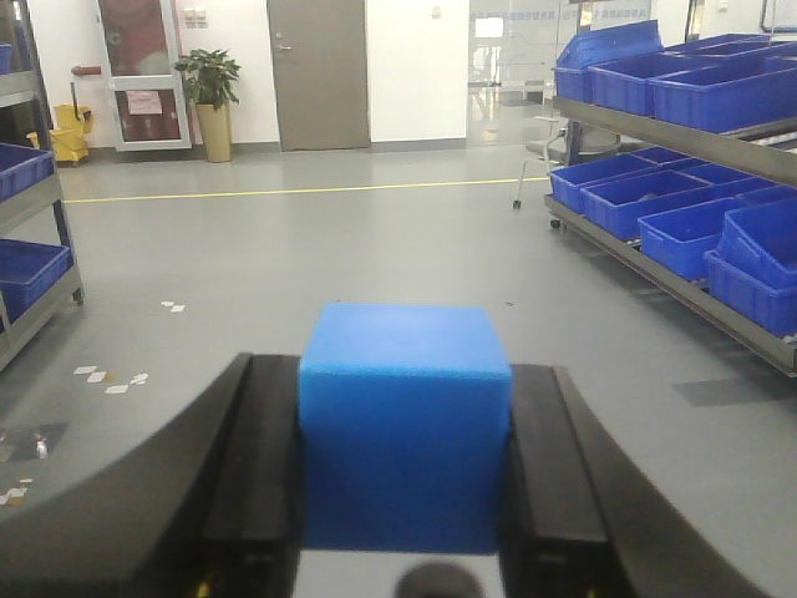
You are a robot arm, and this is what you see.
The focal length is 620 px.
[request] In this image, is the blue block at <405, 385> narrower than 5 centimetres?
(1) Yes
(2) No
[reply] (1) Yes
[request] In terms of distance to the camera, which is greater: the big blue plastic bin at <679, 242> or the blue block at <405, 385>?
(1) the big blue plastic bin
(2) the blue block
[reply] (1) the big blue plastic bin
